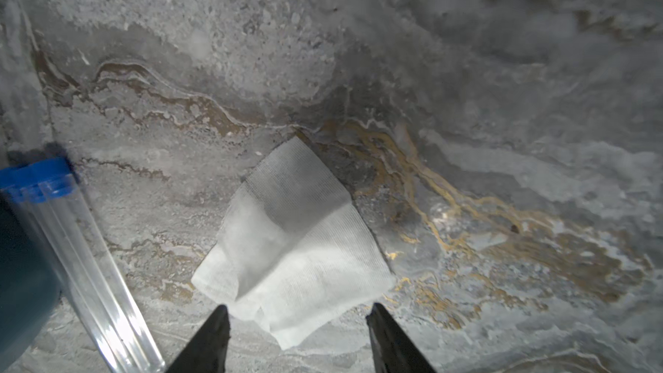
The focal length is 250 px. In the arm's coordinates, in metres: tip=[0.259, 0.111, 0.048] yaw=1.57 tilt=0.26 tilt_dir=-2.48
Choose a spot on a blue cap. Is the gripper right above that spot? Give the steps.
Blue cap: pixel (51, 170)
Where the gripper would land: (315, 256)
Error right in the picture ~ -0.151 m
Error up in the picture ~ 0.040 m
Picture right, in the arm's axes = (cos(yaw), sin(yaw)) = (cos(1.57), sin(1.57)) = (0.001, 1.000)
Picture up, in the arm's axes = (-sin(yaw), cos(yaw)) = (-1.000, 0.001)
Move = error right * picture right + error up * picture up = -0.151 * (0.001, 1.000) + 0.040 * (-1.000, 0.001) = (-0.040, -0.151) m
New position = tip + move = (0.259, 0.111) + (-0.040, -0.151) = (0.219, -0.040) m
Distance to move = sqrt((-0.040)**2 + (-0.151)**2) = 0.156 m
Lined up (within 0.02 m)? 0.156 >= 0.02, so no
